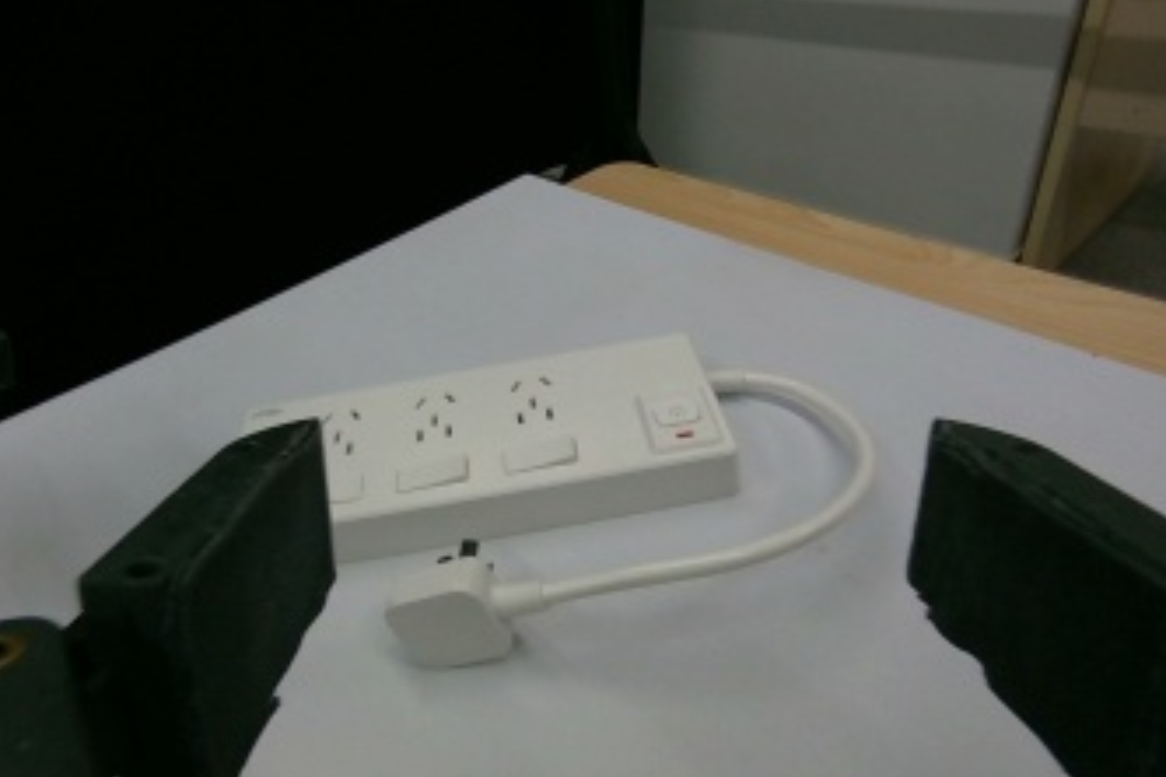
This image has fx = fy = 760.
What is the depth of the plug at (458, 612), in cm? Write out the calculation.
True size ≈ 4.1 cm
Edge pixels: (409, 577), (509, 648)
Size in the image = sqrt((509 - 409)^2 + (648 - 577)^2) = 123 px
Depth = focal length * true size / size in the image = 760 * 4.1 / 123 = 25.3 cm
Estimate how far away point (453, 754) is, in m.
0.240
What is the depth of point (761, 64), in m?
1.453
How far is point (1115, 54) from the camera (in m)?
1.087
